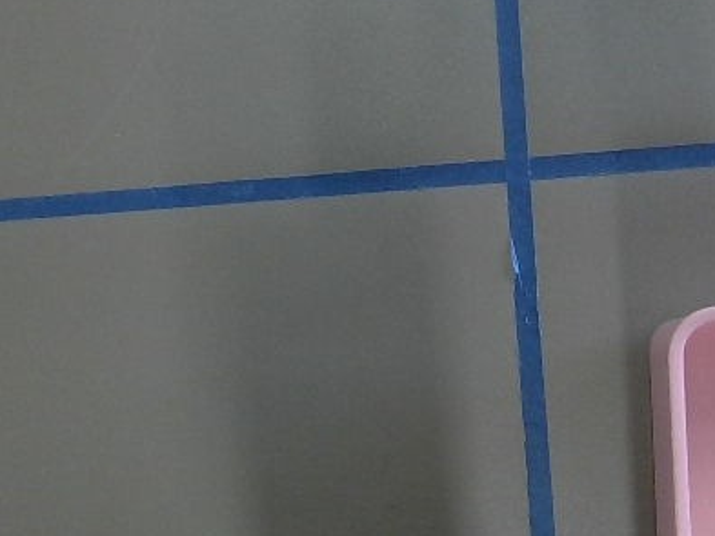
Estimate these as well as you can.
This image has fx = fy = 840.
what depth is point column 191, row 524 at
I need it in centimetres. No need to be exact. 38cm
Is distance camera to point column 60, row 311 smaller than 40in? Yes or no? Yes
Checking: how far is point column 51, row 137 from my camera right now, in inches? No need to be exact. 16in
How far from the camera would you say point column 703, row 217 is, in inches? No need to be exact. 13in
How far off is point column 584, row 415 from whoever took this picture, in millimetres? 347mm
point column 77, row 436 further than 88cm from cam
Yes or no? No
